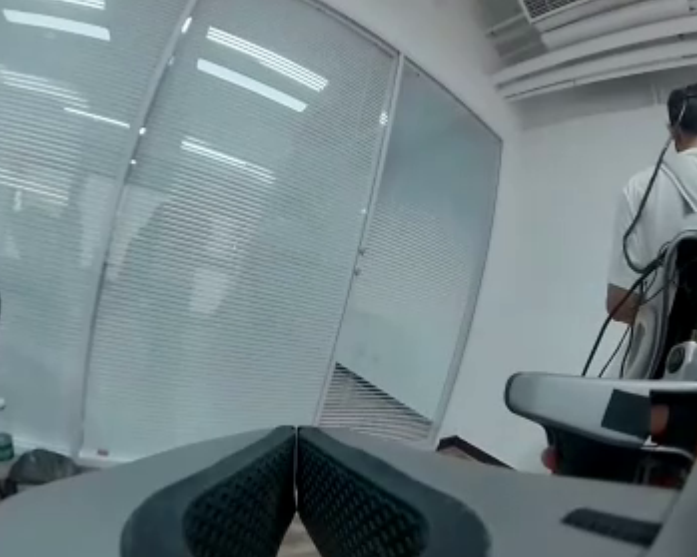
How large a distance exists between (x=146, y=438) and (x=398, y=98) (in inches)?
84.98

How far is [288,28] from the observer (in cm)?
120.7

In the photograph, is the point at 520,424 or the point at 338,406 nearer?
the point at 338,406

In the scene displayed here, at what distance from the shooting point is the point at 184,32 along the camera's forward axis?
946 millimetres

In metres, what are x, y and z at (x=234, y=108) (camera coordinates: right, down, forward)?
(-0.461, -0.728, 1.117)

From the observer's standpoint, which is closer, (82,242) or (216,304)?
(82,242)

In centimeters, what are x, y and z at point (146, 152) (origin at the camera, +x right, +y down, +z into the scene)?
(-75.3, -49.1, 94.1)

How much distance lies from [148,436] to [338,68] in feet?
6.497

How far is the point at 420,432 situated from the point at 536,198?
1915 millimetres

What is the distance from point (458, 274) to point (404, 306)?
524 mm

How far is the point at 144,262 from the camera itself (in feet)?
3.228

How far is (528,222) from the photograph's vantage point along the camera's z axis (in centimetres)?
217.2

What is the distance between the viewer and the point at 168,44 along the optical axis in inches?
35.97

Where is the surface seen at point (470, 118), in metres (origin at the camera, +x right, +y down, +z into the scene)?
(0.898, -1.130, 2.001)

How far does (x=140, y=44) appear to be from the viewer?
2.792 feet

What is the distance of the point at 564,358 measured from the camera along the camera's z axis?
1.790m

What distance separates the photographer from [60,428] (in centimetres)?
80.4

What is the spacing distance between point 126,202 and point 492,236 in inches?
90.12

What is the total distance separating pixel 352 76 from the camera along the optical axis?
1.429m

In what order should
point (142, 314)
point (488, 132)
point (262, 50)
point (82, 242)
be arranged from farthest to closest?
point (488, 132) > point (262, 50) > point (142, 314) > point (82, 242)

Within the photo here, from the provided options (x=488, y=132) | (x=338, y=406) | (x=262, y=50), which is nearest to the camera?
(x=262, y=50)

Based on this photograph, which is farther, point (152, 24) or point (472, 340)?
point (472, 340)

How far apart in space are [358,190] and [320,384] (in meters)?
1.004
